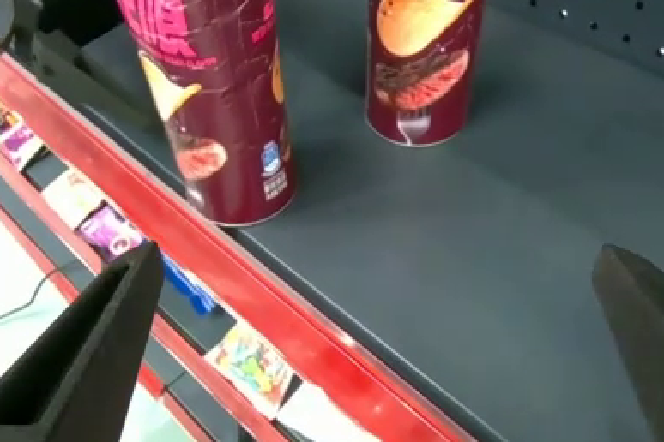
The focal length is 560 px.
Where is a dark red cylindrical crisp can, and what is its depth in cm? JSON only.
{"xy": [199, 14], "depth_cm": 20.4}
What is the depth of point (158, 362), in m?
1.182
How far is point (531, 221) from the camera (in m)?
0.313
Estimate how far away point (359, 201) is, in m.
0.327
